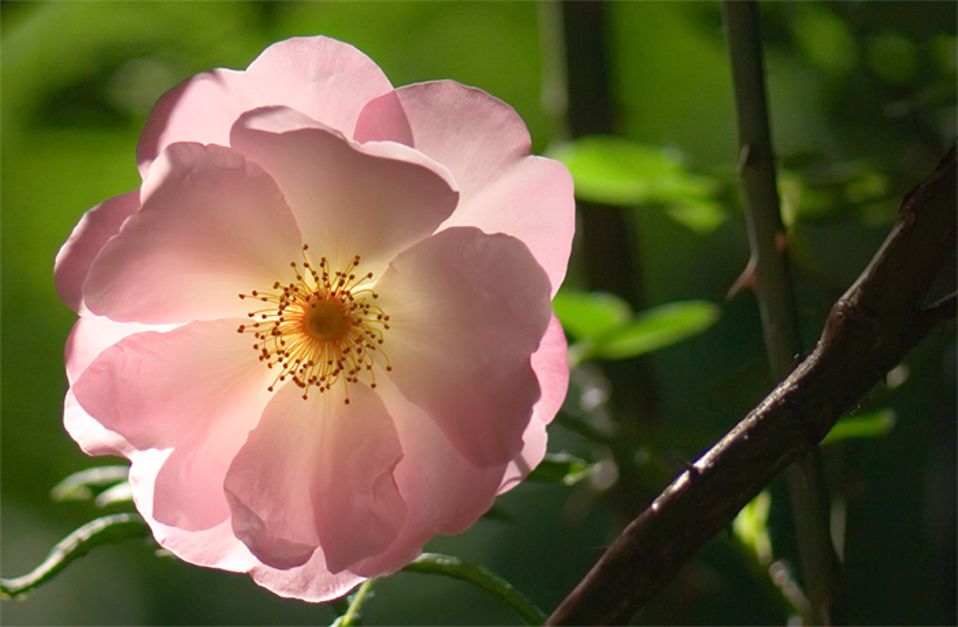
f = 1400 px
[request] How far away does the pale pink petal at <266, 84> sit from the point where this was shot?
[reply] about 20.7 centimetres
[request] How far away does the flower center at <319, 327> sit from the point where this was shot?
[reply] about 23.9 centimetres
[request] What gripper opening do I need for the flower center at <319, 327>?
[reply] about 2.5 centimetres
